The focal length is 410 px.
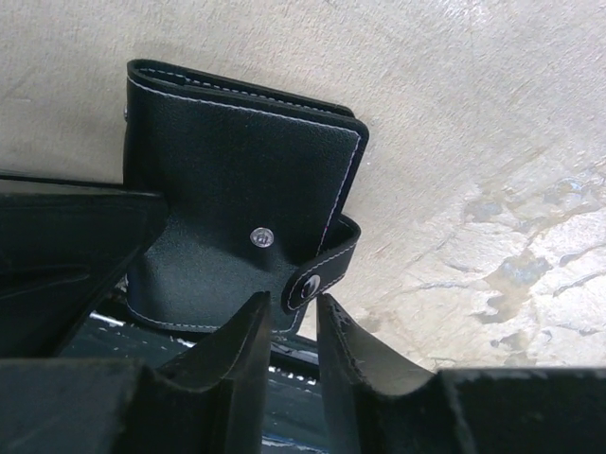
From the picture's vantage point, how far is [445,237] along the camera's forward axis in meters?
0.179

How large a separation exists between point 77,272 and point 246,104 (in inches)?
2.72

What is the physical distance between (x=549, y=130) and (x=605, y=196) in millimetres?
45

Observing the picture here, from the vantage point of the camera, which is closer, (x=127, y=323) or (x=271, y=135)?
(x=271, y=135)

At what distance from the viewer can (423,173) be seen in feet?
0.521

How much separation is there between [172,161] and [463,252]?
0.424 feet

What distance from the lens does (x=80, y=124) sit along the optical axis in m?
0.141

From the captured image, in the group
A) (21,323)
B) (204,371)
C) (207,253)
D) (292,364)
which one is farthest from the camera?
(292,364)

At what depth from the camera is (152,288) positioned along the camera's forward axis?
0.535ft

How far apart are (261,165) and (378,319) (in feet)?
0.367

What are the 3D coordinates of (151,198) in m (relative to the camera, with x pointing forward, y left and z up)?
(0.136, 0.050, 0.010)

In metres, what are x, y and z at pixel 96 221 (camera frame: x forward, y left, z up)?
(0.116, 0.059, 0.001)

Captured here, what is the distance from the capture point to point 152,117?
0.408ft

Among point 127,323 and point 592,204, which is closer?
point 592,204

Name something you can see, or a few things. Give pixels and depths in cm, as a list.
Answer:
- card holder [240, 190]: 14.1 cm

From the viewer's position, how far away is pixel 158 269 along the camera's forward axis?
15.8 centimetres

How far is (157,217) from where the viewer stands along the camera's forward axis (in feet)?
0.457

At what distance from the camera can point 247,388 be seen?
0.208ft
